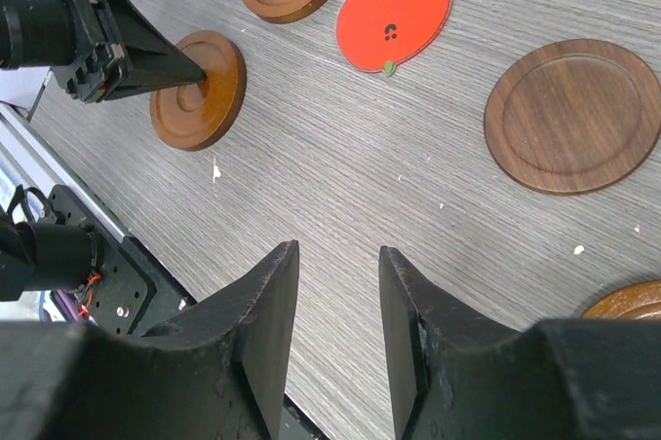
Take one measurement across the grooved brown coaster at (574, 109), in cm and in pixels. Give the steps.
Physical span ≈ 8.8 cm
Edges: (574, 40), (574, 194)
Span in pixels = 194 - 40 = 154 px
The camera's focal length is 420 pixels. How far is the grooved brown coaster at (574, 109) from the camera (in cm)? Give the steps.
Depth = focal length * physical span / span in pixels = 420 * 8.8 / 154 = 24.0 cm
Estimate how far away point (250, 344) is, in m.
0.07
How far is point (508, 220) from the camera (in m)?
0.25
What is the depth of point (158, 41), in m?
0.34
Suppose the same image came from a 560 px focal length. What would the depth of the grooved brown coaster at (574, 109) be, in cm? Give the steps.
Depth = focal length * physical span / span in pixels = 560 * 8.8 / 154 = 32.0 cm
